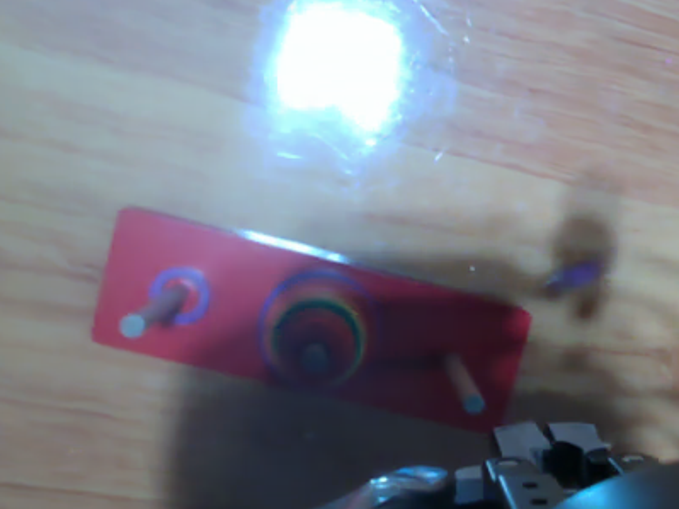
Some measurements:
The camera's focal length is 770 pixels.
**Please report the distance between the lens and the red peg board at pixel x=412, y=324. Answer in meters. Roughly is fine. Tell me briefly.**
It's roughly 0.34 m from the lens.

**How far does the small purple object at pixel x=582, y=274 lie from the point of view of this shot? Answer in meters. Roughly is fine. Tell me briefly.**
Approximately 0.34 m.

